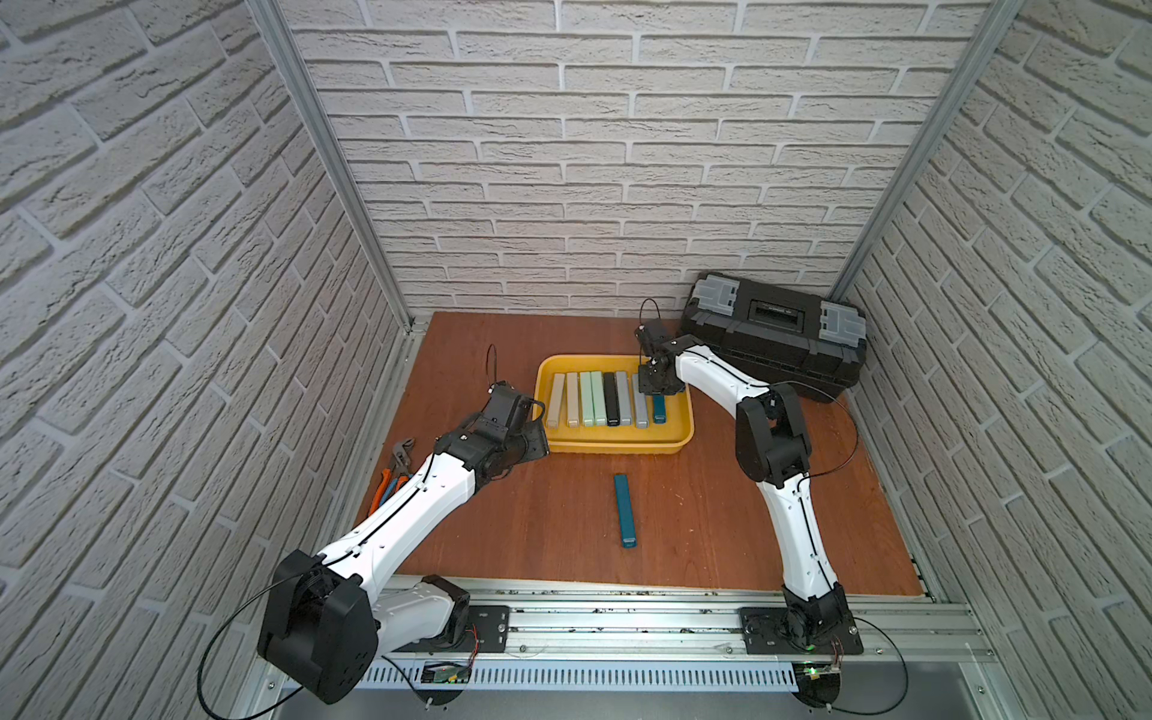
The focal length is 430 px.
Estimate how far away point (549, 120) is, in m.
0.857
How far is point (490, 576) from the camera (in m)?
0.816
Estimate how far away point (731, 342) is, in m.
1.000
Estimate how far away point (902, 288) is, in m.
0.944
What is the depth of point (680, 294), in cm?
119.8
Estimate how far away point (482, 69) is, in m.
0.785
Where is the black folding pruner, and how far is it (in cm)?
(609, 381), 106.2 cm
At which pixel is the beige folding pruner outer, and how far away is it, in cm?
(557, 384), 105.7 cm
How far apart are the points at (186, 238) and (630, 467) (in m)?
0.830
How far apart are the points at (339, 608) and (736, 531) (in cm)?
70.7
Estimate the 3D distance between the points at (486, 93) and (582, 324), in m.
0.595
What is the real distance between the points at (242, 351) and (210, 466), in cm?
17.5
